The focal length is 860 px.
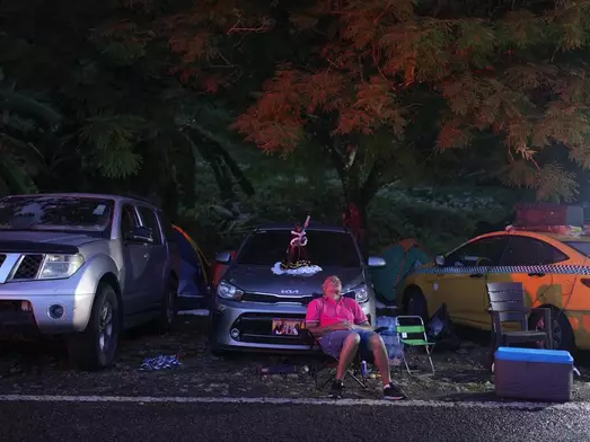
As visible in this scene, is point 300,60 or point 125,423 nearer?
point 125,423

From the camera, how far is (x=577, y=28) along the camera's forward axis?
984 centimetres

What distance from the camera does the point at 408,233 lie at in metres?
26.9

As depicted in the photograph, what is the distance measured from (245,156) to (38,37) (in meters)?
9.94

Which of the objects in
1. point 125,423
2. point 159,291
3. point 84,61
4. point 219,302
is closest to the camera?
point 125,423

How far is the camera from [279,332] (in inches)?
333

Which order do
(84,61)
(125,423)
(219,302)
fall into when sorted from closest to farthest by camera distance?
(125,423) → (219,302) → (84,61)

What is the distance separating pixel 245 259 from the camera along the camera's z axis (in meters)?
9.79

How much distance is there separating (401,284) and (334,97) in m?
3.12

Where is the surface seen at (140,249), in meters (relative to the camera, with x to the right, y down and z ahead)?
(-1.81, 0.34, 10.04)

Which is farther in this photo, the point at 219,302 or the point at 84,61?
the point at 84,61

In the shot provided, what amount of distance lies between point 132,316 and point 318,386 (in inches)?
110

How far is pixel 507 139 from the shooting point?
10.7m

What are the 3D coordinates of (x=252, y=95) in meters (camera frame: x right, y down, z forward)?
(-0.60, -1.76, 11.98)

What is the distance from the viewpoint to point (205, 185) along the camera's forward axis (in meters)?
30.2

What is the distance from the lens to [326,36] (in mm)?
11824

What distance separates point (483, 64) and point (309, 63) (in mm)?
2827

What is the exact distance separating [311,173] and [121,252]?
295 inches

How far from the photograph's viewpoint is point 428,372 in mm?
8675

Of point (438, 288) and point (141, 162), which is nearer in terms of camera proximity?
point (438, 288)

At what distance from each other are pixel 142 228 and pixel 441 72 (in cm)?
391

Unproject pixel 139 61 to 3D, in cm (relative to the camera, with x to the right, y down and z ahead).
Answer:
(-229, -234, 1259)

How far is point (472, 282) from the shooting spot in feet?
34.0
